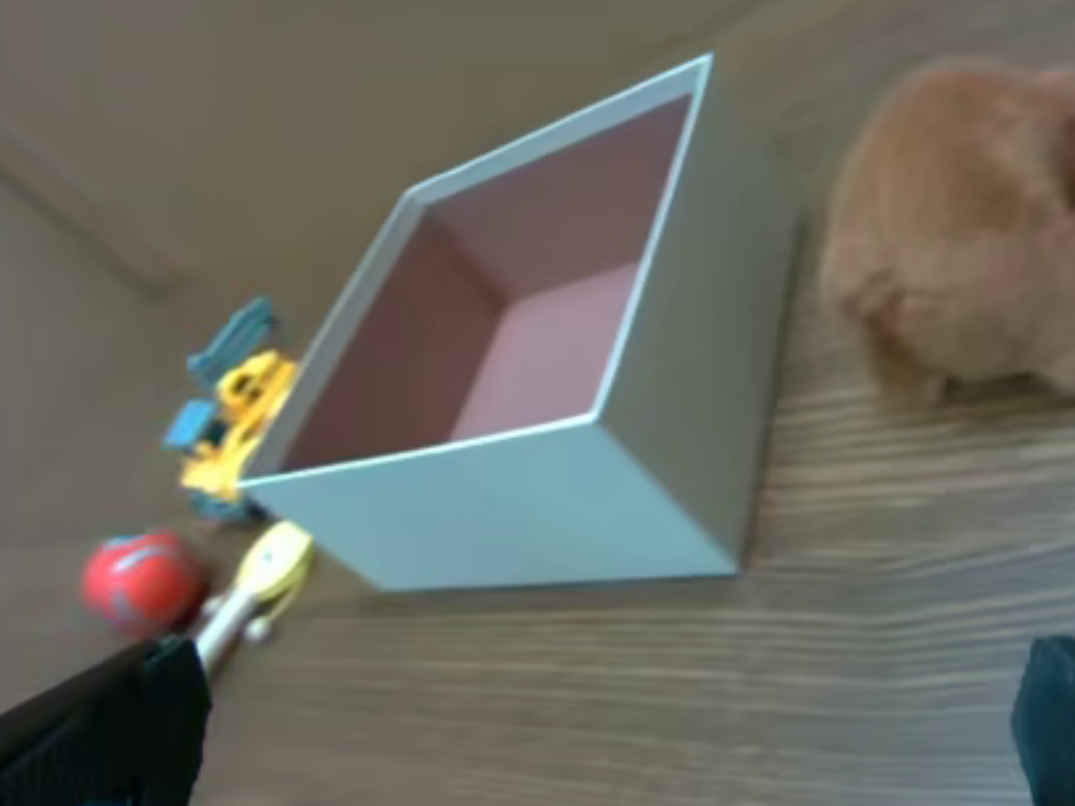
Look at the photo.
the red ball-shaped toy width estimate (metres): 0.059
closer to viewer the red ball-shaped toy vs the brown plush: brown plush
